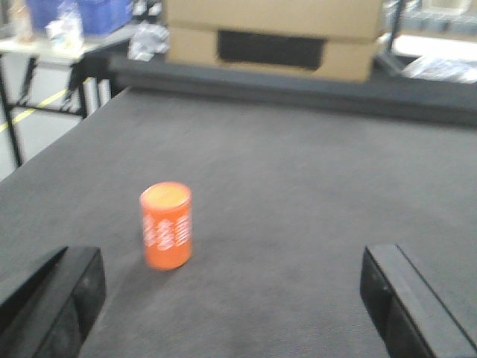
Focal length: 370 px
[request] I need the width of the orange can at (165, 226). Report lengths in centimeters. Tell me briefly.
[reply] A grasp on the orange can at (165, 226) requires a jaw opening of about 4.9 cm.
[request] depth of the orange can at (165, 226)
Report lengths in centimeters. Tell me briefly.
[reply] The camera sees the orange can at (165, 226) at a depth of 35.7 cm.
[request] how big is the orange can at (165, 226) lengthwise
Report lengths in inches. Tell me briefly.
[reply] Lengthwise, the orange can at (165, 226) comes in at around 3.5 in.
